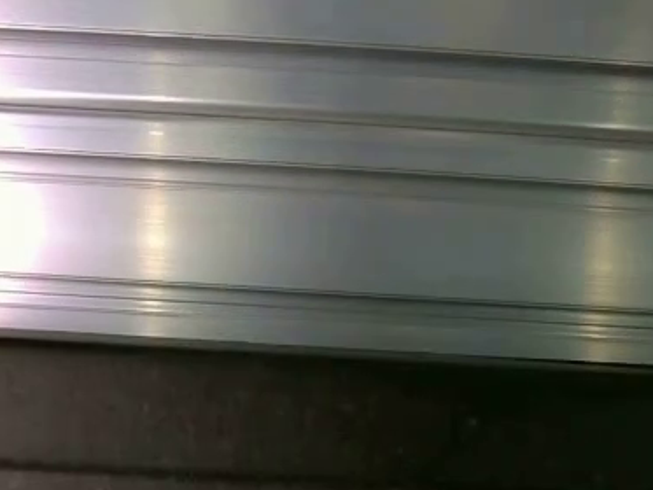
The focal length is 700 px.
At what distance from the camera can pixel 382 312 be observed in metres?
0.230

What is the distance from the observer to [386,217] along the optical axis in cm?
23.6

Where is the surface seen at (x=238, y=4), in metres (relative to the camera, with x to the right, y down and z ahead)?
(-0.029, -0.078, 0.234)

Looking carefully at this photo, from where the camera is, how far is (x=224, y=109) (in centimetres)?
23.6

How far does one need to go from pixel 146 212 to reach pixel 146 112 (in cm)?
3.3

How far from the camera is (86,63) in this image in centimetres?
23.6

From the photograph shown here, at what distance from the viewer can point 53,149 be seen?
0.779 feet

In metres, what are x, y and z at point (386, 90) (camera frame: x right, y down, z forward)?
(0.020, -0.051, 0.235)

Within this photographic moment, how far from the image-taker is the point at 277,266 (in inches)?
9.22

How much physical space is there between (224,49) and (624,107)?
0.133m

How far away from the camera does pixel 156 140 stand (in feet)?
0.777

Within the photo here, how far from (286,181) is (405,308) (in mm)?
59

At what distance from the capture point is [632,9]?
233 mm

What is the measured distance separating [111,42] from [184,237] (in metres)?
0.068

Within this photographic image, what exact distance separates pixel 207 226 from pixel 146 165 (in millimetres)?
29

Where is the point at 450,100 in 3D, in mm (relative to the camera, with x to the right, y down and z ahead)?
(41, -47, 235)

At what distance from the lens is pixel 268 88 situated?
235 millimetres

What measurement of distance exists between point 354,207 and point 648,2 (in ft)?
0.383
